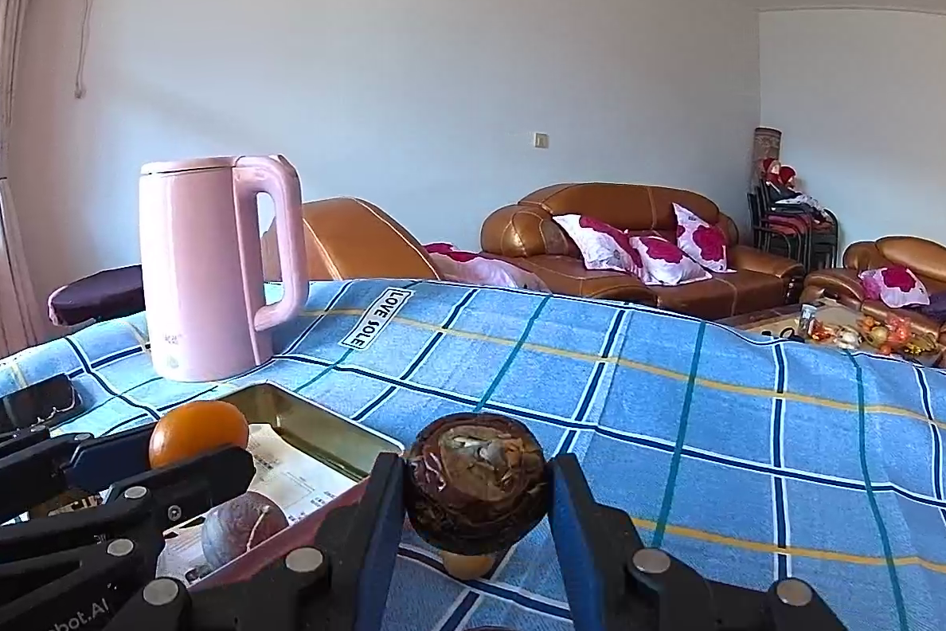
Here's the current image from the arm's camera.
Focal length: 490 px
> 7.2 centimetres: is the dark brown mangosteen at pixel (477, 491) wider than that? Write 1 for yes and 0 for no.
0
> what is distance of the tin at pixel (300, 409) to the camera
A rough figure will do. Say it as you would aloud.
Thirty-one centimetres
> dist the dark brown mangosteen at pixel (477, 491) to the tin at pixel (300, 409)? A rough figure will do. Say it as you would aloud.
Twenty-four centimetres
